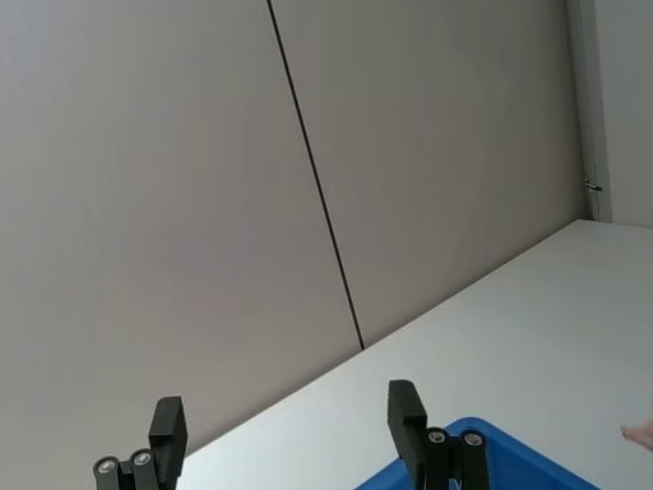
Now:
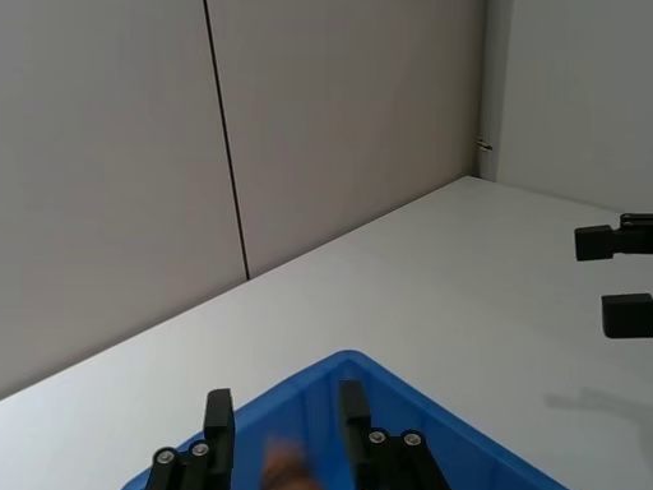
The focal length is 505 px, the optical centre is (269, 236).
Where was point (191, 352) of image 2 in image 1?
[317, 424]
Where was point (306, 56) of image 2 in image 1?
[394, 134]
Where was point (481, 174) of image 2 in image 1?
[594, 215]
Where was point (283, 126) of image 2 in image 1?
[380, 201]
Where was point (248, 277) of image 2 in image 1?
[362, 346]
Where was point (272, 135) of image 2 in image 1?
[370, 210]
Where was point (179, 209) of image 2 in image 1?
[292, 289]
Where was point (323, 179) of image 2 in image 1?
[425, 243]
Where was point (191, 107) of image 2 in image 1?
[294, 197]
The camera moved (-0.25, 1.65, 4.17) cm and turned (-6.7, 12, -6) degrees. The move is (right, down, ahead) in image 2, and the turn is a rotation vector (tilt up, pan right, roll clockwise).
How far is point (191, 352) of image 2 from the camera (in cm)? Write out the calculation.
Same point in image 1: (317, 424)
Lens distortion: small
Corrected for the turn = (317, 424) rotated by (6.7, -12, 6) degrees = (195, 358)
Shift in y = 358 - 352 = 6 px, too small to triangulate
Depth ≈ 47.2 cm
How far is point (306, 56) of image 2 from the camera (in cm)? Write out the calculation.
Same point in image 1: (394, 134)
Lens distortion: small
Corrected for the turn = (394, 134) rotated by (6.7, -12, 6) degrees = (301, 83)
Shift in y = 83 - 56 = 27 px
Pixels from centre = 83 - 236 = -153 px
Depth = (focal length * move down - pixels from centre * move ahead) / shift = (505 * 1.65 - (-153) * 4.17) / 27 = (833.25 - (-638.01)) / 27 = 1471.26 / 27 = 54.5 cm
